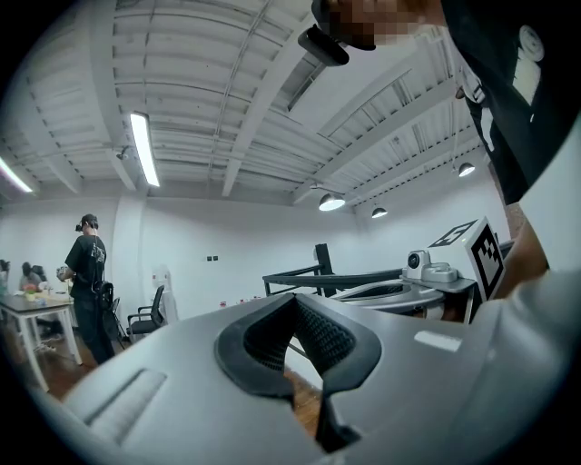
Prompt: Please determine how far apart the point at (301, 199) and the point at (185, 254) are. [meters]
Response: It's about 2.74 m.

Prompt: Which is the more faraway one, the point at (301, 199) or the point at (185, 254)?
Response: The point at (301, 199).

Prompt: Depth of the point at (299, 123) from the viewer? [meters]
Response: 1.62 m from the camera.

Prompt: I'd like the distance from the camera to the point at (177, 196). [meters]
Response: I'd say 2.04 m.

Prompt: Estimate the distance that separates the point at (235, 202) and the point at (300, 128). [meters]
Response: I'd say 1.88 m.

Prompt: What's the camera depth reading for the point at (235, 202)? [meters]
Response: About 2.73 m.

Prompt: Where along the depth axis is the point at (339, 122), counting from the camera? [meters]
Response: It's 1.64 m away.

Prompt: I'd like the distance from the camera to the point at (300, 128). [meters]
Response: Approximately 1.70 m.

